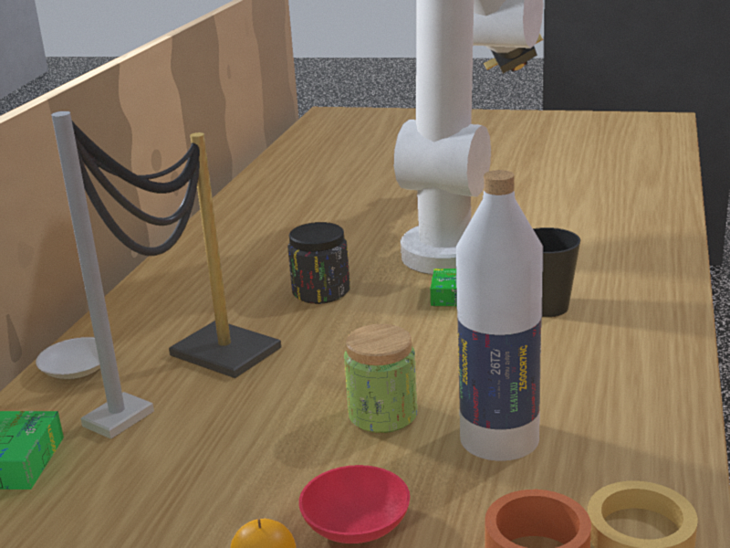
Report the depth value at the jar at 380,378. No need to be exact.
Answer:
4 feet
Report the depth value at the spot at pixel 338,145.
Options: 14 feet | 4 feet | 7 feet | 2 feet
Answer:
7 feet
Report the depth value at the bowl at 69,358.
Options: 4 feet | 2 feet | 9 feet
Answer:
4 feet
Report the depth value at the spot at pixel 212,364.
Options: 6 feet | 4 feet
Answer:
4 feet
Report the depth value at the spot at pixel 729,259.
Options: 10 feet | 5 feet
Answer:
10 feet
Report the depth value at the spot at pixel 457,529.
Options: 3 feet | 6 feet | 1 foot | 2 feet
Answer:
3 feet
